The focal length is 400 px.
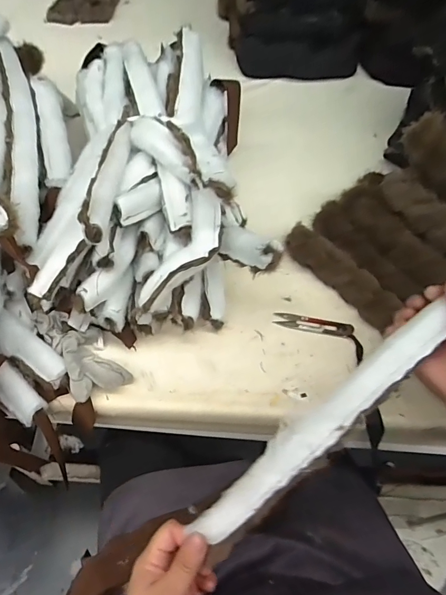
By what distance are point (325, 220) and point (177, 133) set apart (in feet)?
0.845

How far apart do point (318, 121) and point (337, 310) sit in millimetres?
497

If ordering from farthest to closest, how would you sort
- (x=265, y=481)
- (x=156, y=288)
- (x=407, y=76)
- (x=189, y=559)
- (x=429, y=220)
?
(x=407, y=76)
(x=429, y=220)
(x=156, y=288)
(x=265, y=481)
(x=189, y=559)

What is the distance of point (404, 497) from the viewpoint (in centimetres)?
105.4

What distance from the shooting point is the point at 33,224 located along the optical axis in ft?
1.573

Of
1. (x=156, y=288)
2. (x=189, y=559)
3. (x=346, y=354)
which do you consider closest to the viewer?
(x=189, y=559)

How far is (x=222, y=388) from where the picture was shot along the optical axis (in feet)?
1.572

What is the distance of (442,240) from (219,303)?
0.959 feet

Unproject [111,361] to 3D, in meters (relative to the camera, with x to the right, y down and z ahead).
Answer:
(-0.141, 0.082, 0.482)

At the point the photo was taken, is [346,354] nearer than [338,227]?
Yes

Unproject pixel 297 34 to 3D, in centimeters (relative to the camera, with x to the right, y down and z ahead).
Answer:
(13.2, -48.7, 86.9)

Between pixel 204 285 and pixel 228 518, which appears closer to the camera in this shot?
pixel 228 518

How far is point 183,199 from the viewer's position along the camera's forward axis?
50.4cm

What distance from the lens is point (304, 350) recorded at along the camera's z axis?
1.707 feet

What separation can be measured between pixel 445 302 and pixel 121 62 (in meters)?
0.557

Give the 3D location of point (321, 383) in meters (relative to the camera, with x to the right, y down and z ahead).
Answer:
(0.119, 0.109, 0.494)

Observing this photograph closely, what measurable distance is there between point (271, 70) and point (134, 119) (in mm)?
457

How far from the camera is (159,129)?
0.519 metres

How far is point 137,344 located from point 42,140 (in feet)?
1.027

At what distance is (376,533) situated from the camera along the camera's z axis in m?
0.532

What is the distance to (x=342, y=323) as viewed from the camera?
0.544m

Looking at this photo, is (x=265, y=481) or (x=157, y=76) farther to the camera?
(x=157, y=76)

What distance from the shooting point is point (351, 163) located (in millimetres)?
777
